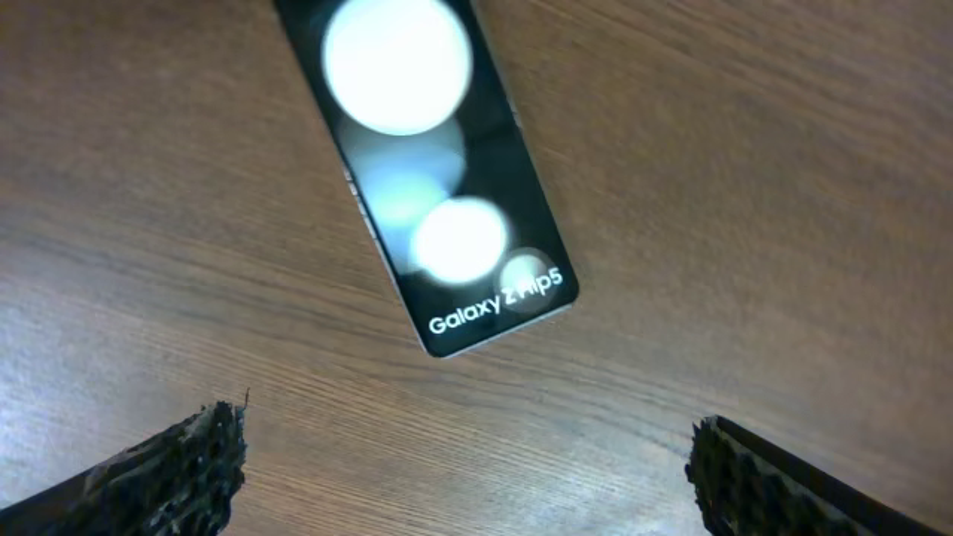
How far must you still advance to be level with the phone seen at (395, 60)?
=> Approximately 133 millimetres.
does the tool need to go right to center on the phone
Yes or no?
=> No.
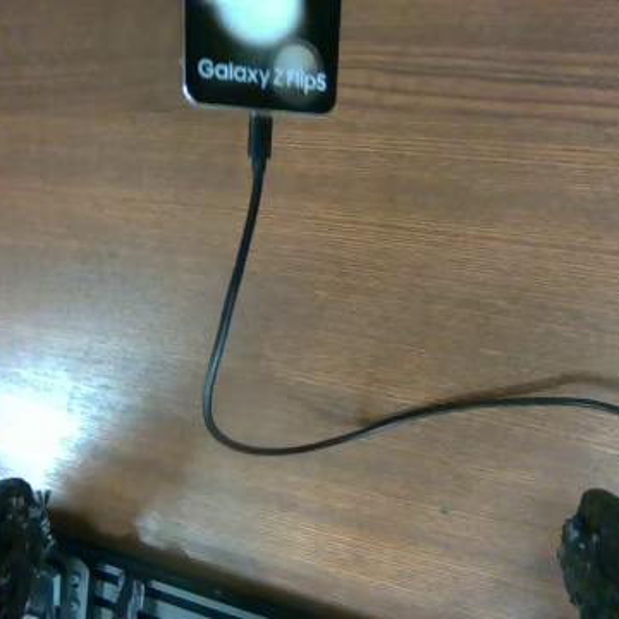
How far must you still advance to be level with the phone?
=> Approximately 196 millimetres.
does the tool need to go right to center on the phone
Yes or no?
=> No.
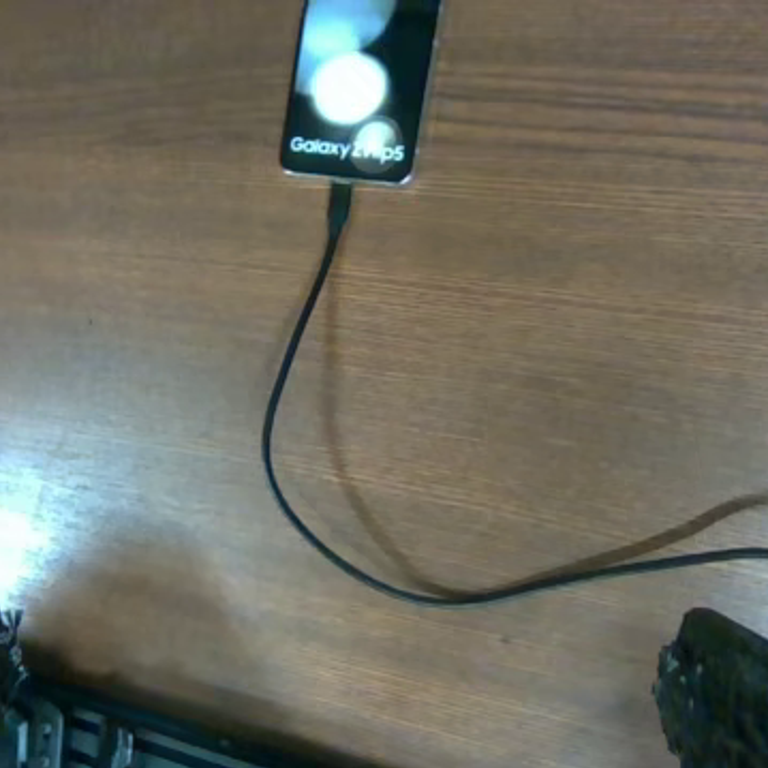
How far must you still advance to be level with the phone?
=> Approximately 305 millimetres.
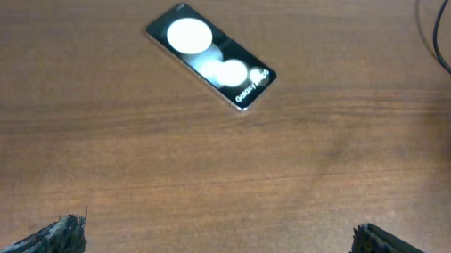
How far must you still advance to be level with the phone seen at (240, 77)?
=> Approximately 272 millimetres.
